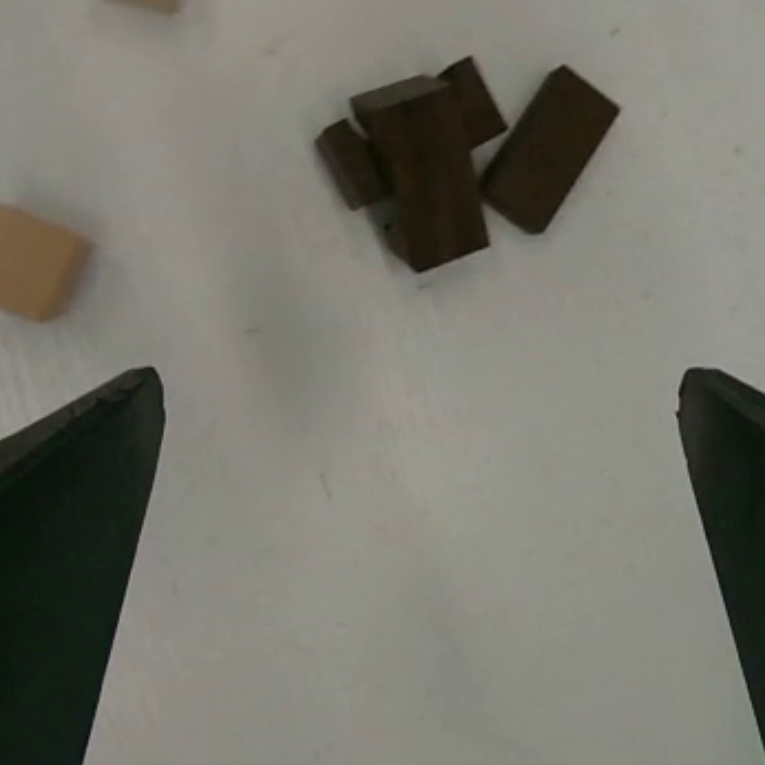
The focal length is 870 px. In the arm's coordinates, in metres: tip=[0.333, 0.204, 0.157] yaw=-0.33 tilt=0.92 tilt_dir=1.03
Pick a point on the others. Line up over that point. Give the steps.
Others: at (432, 162)
Spot straight below the gripper: (309, 321)
Error right in the image ≈ 0.036 m
Error up in the image ≈ 0.055 m
Image right, in the arm's axes = (cos(yaw), sin(yaw)) = (cos(-0.33), sin(-0.33)) = (0.946, -0.324)
Image up, in the arm's axes = (-sin(yaw), cos(yaw)) = (0.324, 0.946)
Move = error right × image right + error up × image up = 0.036 × (0.946, -0.324) + 0.055 × (0.324, 0.946) = (0.052, 0.040) m
New position = tip + move = (0.333, 0.204) + (0.052, 0.040) = (0.385, 0.244) m
Length of the move = √(0.052² + 0.040²) = 0.066 m
Lined up to begin with (within 0.02 m)? 0.066 ≥ 0.02, so no
